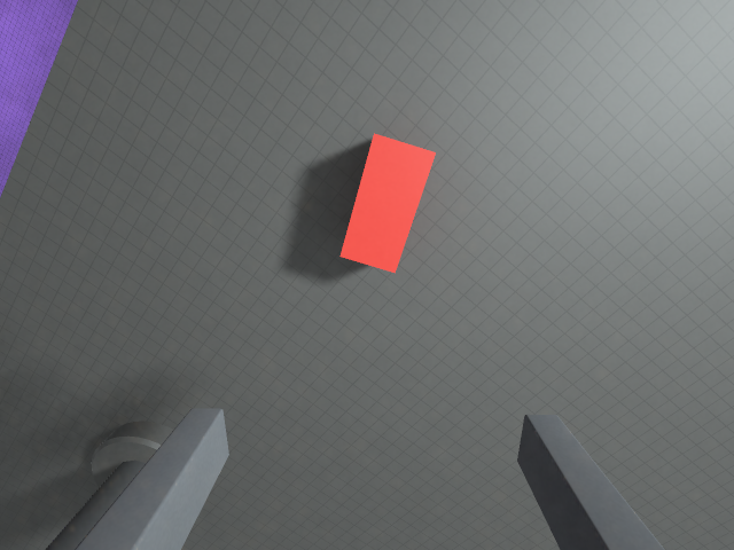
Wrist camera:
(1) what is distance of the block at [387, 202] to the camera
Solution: Maybe 19.0 cm.
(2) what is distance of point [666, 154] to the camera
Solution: Maybe 20.6 cm.
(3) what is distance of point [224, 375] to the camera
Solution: Maybe 28.2 cm.
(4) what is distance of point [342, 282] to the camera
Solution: Maybe 24.8 cm.
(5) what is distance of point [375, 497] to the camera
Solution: Maybe 31.4 cm.
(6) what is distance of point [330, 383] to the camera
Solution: Maybe 27.7 cm.
